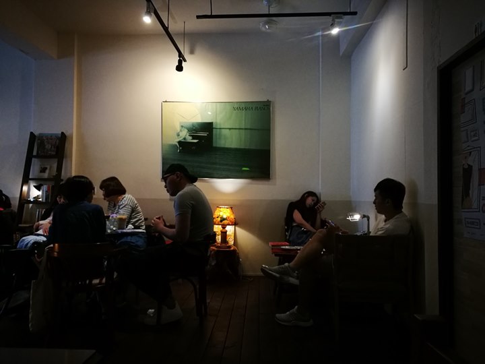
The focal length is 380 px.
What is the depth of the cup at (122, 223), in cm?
317.0
